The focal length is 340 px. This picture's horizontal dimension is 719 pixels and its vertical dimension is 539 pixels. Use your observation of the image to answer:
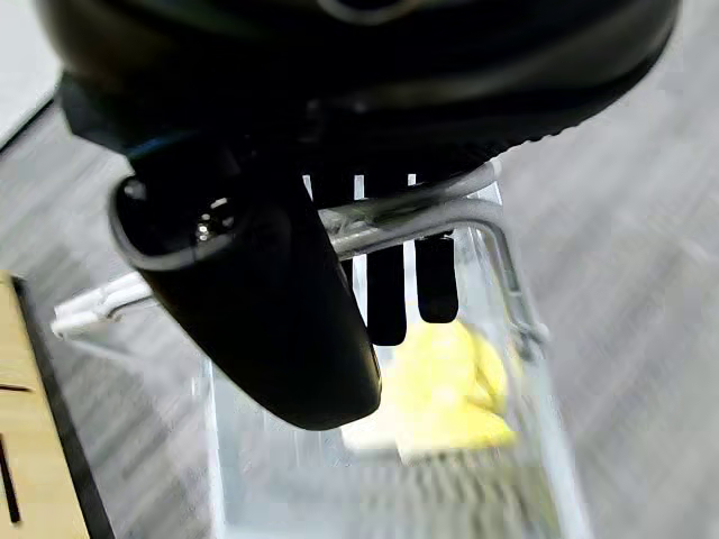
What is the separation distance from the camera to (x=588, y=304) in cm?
56.3

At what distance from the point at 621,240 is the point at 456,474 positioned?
1.767ft

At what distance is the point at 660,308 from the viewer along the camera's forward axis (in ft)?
1.723

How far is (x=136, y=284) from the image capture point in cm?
12.0

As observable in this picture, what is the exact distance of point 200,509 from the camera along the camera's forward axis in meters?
0.657

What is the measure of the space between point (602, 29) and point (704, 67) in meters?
0.987

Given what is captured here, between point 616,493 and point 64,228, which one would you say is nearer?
point 616,493

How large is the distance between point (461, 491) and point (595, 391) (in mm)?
367

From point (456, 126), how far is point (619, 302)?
643 millimetres

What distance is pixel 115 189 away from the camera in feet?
0.199

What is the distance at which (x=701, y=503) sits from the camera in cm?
41.9

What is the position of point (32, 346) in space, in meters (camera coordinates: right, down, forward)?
(-0.964, 0.194, 0.999)

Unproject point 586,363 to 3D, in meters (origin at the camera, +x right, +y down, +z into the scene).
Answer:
(0.359, 0.129, 0.529)

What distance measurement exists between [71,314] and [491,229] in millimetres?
181

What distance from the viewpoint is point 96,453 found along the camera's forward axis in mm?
792

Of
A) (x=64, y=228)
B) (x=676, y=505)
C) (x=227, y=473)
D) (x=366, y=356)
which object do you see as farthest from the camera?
(x=64, y=228)

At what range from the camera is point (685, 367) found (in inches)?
19.05

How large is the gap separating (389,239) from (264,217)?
0.042 meters

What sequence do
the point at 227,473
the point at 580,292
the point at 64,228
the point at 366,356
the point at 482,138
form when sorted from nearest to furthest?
the point at 482,138, the point at 366,356, the point at 227,473, the point at 580,292, the point at 64,228

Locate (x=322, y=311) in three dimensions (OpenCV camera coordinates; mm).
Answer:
(-7, 6, 68)

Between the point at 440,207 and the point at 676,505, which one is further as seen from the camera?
the point at 676,505

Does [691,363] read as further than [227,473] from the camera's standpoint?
Yes

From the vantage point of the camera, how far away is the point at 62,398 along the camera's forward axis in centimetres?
89.9
